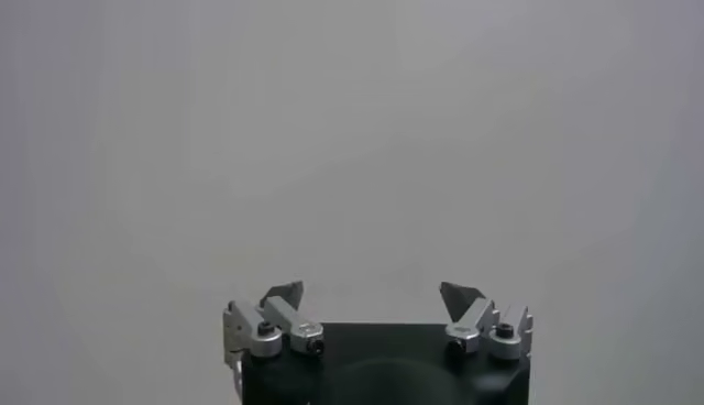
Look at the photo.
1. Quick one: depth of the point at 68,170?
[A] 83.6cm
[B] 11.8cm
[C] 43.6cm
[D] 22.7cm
[C]
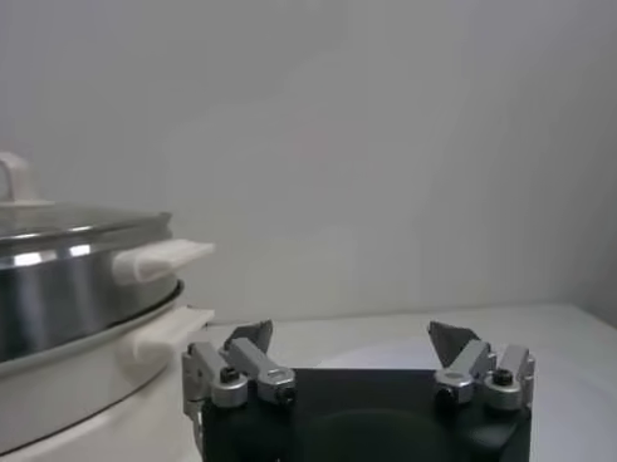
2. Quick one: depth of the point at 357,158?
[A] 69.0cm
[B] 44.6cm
[A]
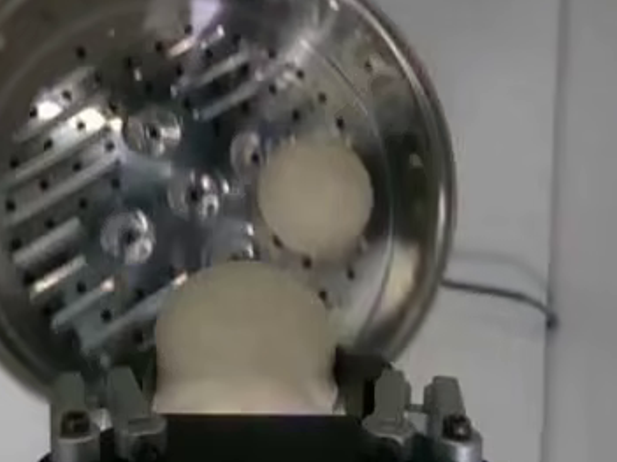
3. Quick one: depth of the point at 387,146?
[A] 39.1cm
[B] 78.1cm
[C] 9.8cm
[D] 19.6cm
[A]
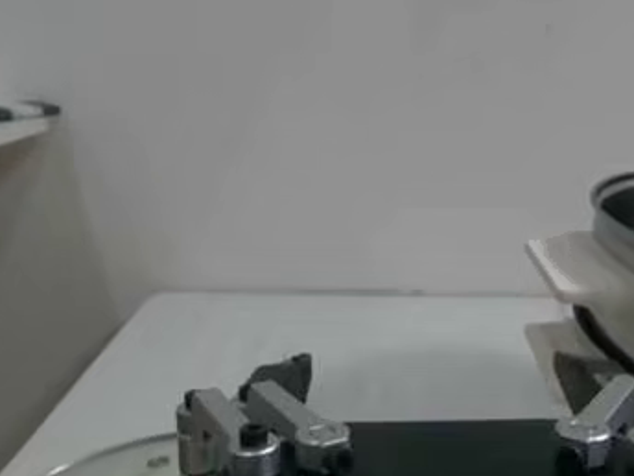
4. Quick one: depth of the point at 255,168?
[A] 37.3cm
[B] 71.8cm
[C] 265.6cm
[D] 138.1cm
[B]
